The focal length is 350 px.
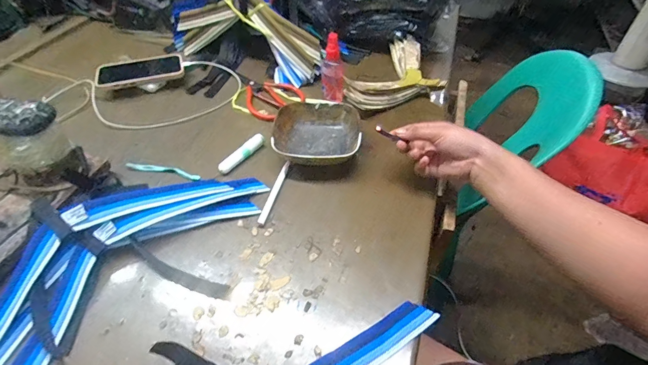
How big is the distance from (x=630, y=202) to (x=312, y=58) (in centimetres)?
121.2

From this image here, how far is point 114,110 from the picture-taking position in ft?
2.026

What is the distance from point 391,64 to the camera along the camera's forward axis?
71.4 cm

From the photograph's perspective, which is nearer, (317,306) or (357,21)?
(317,306)

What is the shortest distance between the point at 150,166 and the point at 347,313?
1.177ft

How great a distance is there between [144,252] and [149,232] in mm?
24

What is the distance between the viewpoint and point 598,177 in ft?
3.955

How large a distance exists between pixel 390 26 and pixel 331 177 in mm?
408

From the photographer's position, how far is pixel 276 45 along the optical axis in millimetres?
649

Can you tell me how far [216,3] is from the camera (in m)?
0.686

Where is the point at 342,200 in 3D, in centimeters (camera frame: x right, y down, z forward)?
(2.6, 2.5, 48.4)

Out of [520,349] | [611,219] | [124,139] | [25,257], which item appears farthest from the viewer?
[520,349]

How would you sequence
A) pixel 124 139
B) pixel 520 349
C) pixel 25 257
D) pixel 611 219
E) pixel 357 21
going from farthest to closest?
pixel 520 349
pixel 357 21
pixel 124 139
pixel 25 257
pixel 611 219

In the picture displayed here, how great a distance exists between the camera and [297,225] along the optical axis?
447 mm

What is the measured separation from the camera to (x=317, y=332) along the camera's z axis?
1.164 ft

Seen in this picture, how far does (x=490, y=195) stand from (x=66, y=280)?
1.603 ft

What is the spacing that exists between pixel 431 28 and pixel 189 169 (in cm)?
55.3

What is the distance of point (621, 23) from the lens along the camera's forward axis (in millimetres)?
2005

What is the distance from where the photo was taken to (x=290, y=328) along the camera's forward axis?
0.360m

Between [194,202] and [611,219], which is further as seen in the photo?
[194,202]

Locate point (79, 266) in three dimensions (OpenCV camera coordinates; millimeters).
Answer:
(-273, 94, 389)

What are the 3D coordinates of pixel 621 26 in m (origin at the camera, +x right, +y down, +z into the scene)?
(1.714, -0.895, 2.007)

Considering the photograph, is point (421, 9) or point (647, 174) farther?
point (647, 174)
